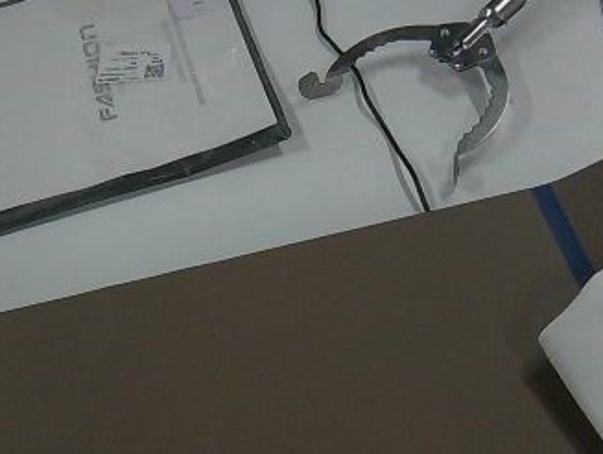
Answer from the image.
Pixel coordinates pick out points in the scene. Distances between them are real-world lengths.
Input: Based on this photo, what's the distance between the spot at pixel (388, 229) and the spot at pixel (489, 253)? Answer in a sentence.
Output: Measured in 3D, the distance from the spot at pixel (388, 229) to the spot at pixel (489, 253) is 5.3 centimeters.
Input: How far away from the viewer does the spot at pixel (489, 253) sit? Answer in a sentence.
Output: From where the picture was taken, the spot at pixel (489, 253) is about 43.3 centimeters away.
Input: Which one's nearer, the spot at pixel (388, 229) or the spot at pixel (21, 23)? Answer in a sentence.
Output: Of the spot at pixel (388, 229) and the spot at pixel (21, 23), the shallower in depth is the spot at pixel (388, 229).
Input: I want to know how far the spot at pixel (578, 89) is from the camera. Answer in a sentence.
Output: The image puts the spot at pixel (578, 89) at a depth of 64.6 centimeters.
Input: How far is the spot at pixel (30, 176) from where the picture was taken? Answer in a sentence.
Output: By my estimate, the spot at pixel (30, 176) is 64.9 centimeters from the camera.
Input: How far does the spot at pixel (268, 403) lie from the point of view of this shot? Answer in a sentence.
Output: In this image, the depth of the spot at pixel (268, 403) is roughly 39.1 centimeters.
